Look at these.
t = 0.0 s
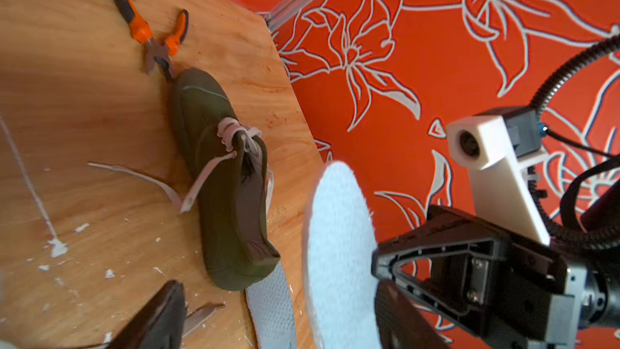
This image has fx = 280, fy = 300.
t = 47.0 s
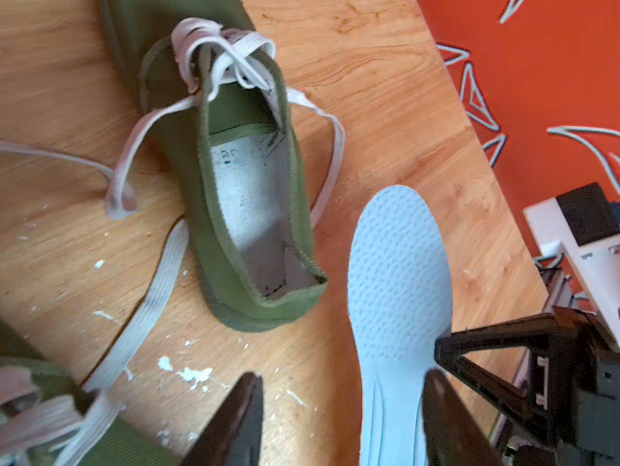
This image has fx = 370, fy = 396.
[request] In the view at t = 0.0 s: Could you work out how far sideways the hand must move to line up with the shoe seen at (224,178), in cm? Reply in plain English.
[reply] The left-right offset of the shoe seen at (224,178) with respect to the end effector is 5.5 cm to the left.
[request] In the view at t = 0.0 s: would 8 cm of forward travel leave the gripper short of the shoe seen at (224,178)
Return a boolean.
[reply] true
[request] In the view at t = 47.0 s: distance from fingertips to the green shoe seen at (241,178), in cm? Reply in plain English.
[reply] The green shoe seen at (241,178) sits 18.8 cm from the gripper's fingertips.
